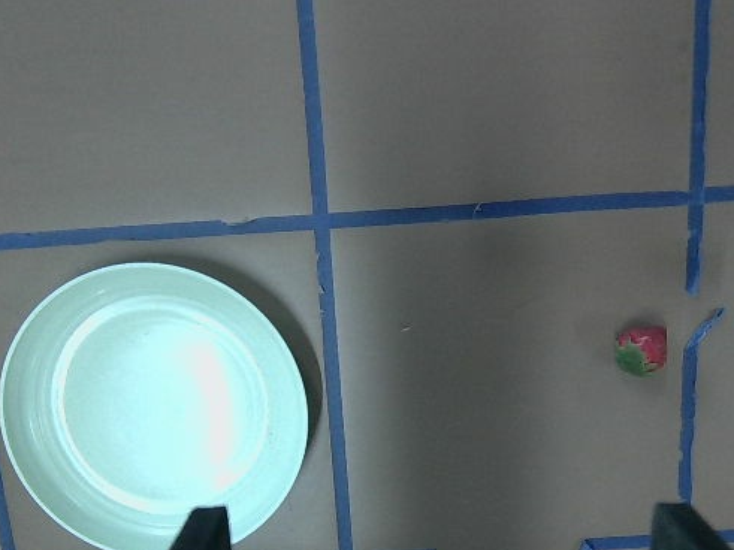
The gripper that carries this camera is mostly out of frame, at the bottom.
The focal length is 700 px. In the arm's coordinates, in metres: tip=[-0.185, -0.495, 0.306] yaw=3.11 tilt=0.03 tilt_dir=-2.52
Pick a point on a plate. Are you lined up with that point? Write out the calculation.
Plate: pixel (153, 398)
Spot straight below the gripper: (406, 325)
Gap right in the image ≈ -0.170 m
Gap up in the image ≈ -0.045 m
Image right, in the arm's axes = (cos(yaw), sin(yaw)) = (cos(3.11), sin(3.11)) = (-1.000, 0.032)
Image up, in the arm's axes = (-sin(yaw), cos(yaw)) = (-0.032, -1.000)
Move = gap right · image right + gap up · image up = -0.170 · (-1.000, 0.032) + (-0.045) · (-0.032, -1.000) = (0.171, 0.040) m
Goal = tip + move = (-0.185, -0.495) + (0.171, 0.040) = (-0.014, -0.455) m
Length of the move = √(0.171² + 0.040²) = 0.176 m
Lined up (within 0.02 m)? 0.176 ≥ 0.02, so no
